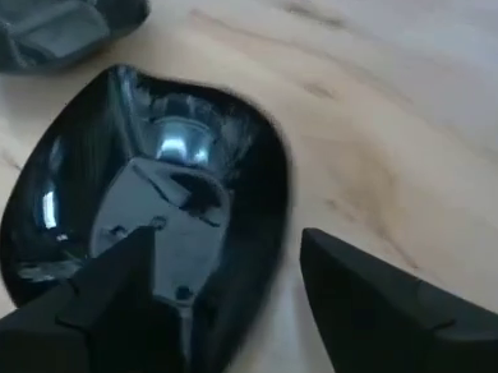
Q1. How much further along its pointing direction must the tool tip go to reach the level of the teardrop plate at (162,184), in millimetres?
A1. 29 millimetres

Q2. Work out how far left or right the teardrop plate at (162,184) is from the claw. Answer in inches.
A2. Left: 0.7 inches

